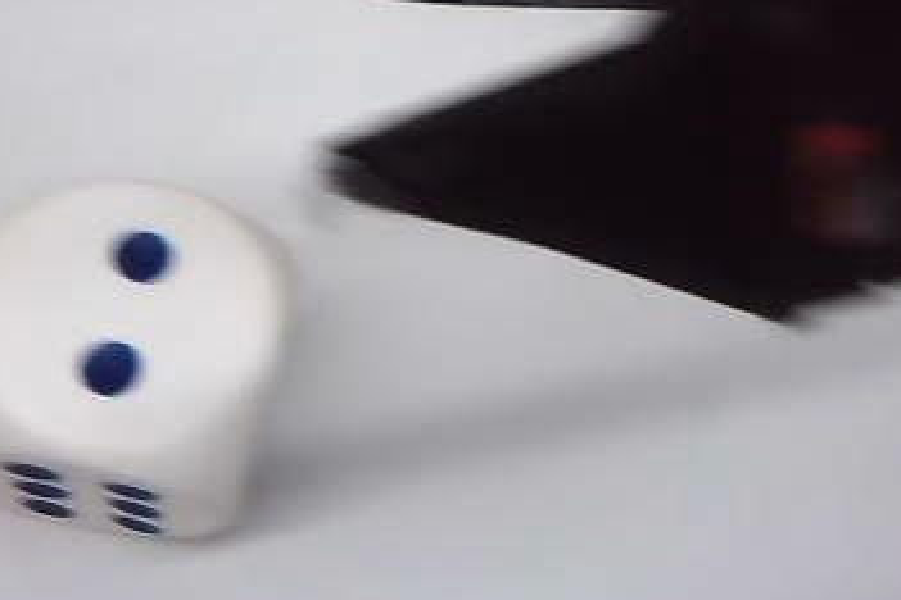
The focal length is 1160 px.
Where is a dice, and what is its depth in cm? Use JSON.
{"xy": [121, 355], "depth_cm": 29.6}
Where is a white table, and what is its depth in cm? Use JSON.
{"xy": [776, 562], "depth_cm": 40.2}
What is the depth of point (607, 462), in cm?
40.3
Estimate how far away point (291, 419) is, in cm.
38.4
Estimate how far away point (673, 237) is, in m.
0.195
